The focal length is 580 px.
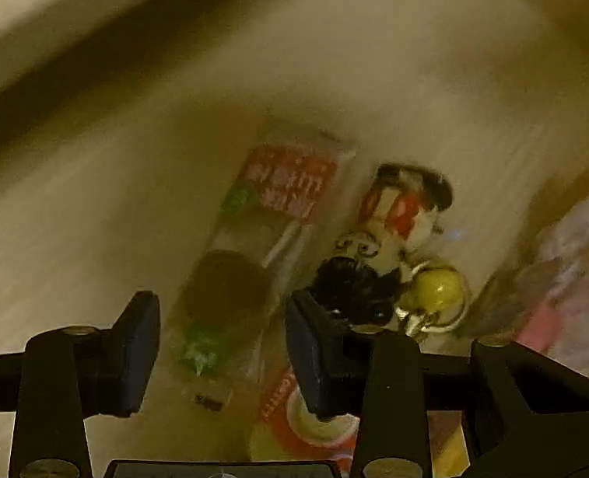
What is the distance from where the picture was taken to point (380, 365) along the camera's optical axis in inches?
3.64

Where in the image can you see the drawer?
(414, 87)

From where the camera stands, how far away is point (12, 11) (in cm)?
11.2

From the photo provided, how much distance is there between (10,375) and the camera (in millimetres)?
85

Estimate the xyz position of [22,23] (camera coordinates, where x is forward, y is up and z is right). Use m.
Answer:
(0.114, 0.048, -0.061)

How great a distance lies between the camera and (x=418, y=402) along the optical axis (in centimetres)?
8.1

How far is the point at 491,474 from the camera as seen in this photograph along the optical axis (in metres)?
0.064

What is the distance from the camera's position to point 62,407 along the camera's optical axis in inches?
2.94

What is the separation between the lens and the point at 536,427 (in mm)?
72

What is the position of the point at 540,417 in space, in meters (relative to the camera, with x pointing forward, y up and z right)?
(0.073, -0.026, 0.035)

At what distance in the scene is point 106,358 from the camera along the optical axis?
9.6 cm
